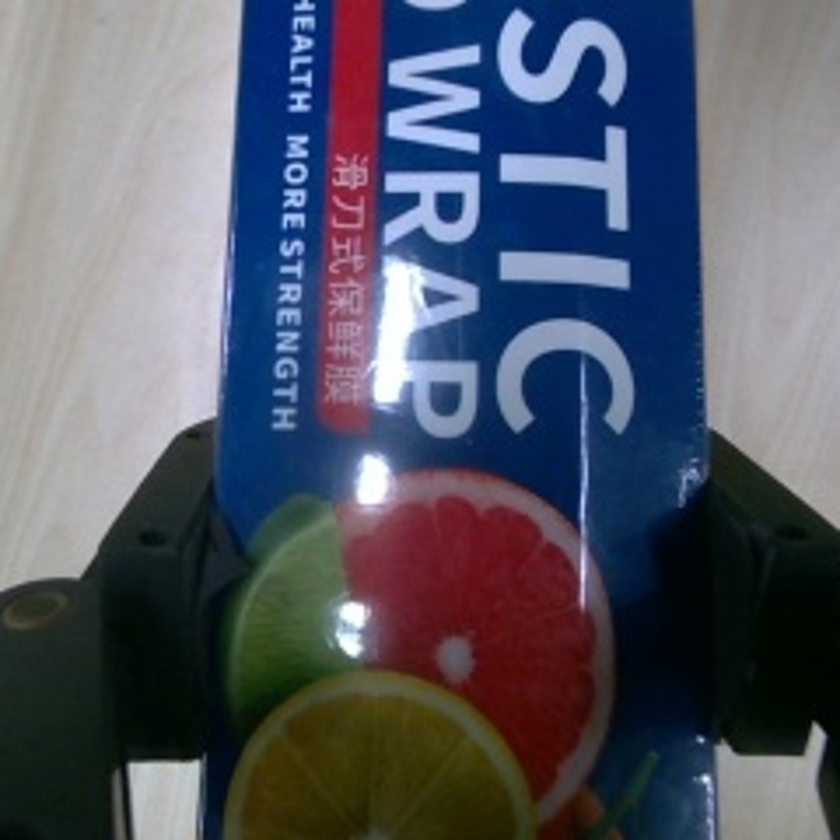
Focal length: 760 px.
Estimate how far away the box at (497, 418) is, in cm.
8.1
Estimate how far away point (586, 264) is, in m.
0.081
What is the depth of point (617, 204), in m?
0.082
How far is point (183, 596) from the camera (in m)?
0.073
